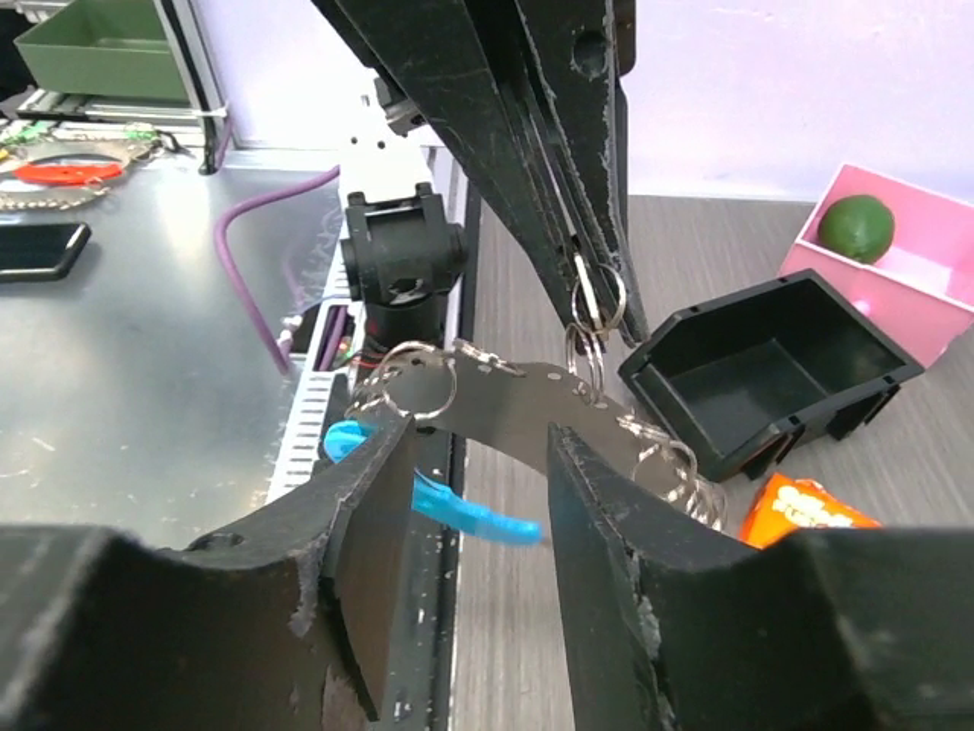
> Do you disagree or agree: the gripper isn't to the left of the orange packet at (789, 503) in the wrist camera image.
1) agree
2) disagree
2
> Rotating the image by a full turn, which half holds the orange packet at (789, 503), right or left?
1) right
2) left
1
